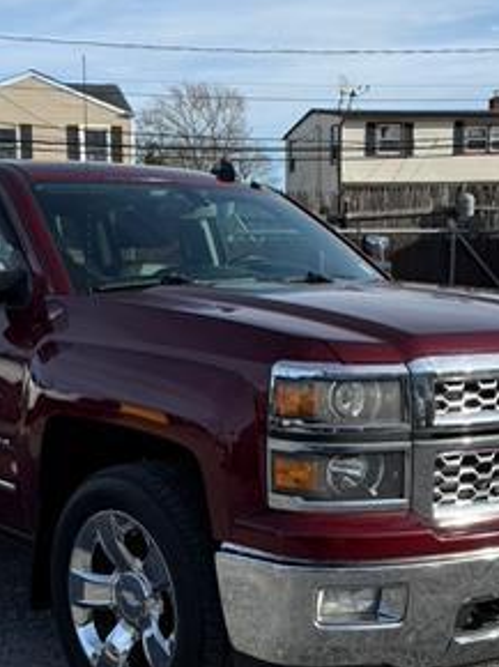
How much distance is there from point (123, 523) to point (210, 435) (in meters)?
0.56

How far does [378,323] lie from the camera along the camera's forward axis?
3.41m

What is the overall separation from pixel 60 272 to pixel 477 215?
2218cm

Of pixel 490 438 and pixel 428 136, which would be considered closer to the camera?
pixel 490 438

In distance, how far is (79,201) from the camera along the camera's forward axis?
4608mm

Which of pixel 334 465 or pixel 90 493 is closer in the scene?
pixel 334 465

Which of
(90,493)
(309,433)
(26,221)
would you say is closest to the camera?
(309,433)

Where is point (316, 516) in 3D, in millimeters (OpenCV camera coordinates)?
(182, 500, 3128)

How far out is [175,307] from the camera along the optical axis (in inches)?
148

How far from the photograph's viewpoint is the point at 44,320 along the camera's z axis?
4104 mm

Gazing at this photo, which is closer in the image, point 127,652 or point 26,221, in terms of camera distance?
point 127,652

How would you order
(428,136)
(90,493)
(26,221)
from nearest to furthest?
(90,493), (26,221), (428,136)

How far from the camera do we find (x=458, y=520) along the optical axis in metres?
3.24

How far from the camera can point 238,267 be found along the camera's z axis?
182 inches

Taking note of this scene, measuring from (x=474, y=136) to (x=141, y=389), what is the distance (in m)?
42.7

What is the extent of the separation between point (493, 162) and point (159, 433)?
140 feet

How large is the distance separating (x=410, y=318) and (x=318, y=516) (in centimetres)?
75

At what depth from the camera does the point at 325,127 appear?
161 feet

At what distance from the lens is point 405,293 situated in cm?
424

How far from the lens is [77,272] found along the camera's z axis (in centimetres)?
424

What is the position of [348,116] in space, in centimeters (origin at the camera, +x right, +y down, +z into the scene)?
(381, -839, 4500)

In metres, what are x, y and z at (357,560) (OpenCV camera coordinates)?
(0.29, 0.61, 3.09)

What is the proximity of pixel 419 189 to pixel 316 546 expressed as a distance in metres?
31.7
